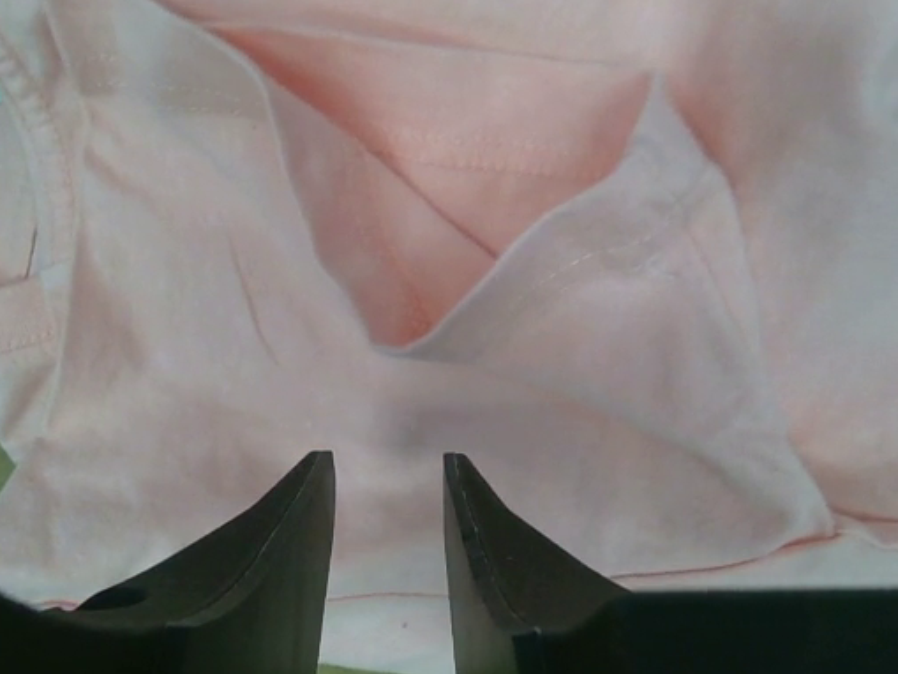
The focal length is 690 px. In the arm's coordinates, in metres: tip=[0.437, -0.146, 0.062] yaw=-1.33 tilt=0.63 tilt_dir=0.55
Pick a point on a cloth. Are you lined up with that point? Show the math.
Cloth: at (609, 224)
Spot straight below the gripper: (422, 415)
Offset right in the picture ≈ 0.043 m
Offset up in the picture ≈ 0.051 m
Picture right, in the arm's axes = (cos(yaw), sin(yaw)) = (cos(-1.33), sin(-1.33)) = (0.238, -0.971)
Picture up, in the arm's axes = (-sin(yaw), cos(yaw)) = (0.971, 0.238)
Move = offset right · picture right + offset up · picture up = 0.043 · (0.238, -0.971) + 0.051 · (0.971, 0.238) = (0.060, -0.030) m
New position = tip + move = (0.437, -0.146) + (0.060, -0.030) = (0.497, -0.176) m
Length of the move = √(0.060² + (-0.030)²) = 0.067 m
Lined up (within 0.02 m)? 0.067 ≥ 0.02, so no
